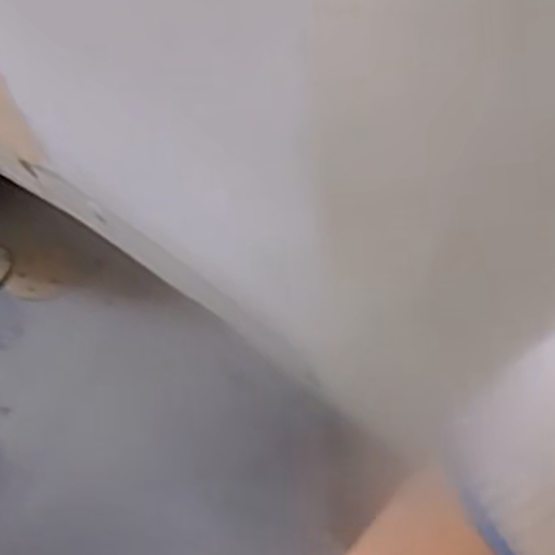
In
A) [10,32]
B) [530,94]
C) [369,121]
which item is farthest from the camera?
[10,32]

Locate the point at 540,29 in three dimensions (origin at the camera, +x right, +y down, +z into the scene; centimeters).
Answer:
(12.7, -12.0, 48.0)

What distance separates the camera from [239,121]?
24.22 inches

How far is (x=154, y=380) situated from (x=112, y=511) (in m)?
0.205

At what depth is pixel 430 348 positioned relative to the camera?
1.881 ft

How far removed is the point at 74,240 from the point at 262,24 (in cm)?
91.9

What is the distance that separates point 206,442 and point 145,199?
21.53 inches

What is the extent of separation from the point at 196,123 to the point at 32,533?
0.643m

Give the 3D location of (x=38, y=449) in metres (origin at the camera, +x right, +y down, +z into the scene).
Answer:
(-0.305, 0.219, 1.173)

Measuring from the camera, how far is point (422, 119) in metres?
0.542

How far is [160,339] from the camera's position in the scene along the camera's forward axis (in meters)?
1.296

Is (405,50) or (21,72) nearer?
(405,50)

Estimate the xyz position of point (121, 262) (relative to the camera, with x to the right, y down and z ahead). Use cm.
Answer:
(-23.5, -2.2, 141.0)

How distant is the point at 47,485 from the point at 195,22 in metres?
0.718

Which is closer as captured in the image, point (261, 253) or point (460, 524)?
point (460, 524)

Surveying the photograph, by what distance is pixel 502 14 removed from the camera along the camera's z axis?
484 mm

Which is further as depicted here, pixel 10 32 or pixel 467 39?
pixel 10 32

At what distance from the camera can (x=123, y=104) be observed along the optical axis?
693 mm

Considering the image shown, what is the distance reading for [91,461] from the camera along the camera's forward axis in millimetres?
1167

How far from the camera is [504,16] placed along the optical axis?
1.591ft

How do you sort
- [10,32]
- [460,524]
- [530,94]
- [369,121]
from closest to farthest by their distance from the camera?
[460,524] < [530,94] < [369,121] < [10,32]

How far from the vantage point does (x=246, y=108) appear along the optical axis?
60.6 cm

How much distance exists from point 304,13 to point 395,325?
0.191m
